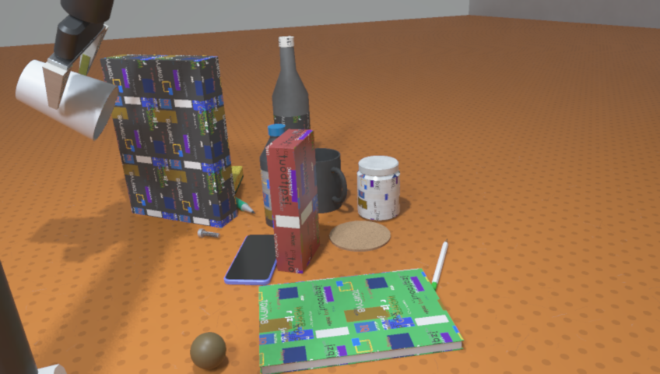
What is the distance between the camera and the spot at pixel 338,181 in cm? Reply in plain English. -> Approximately 91.8 centimetres.
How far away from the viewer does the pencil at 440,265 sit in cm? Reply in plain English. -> Approximately 72.4 centimetres.
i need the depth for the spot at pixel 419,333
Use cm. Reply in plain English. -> It's 57.7 centimetres away.
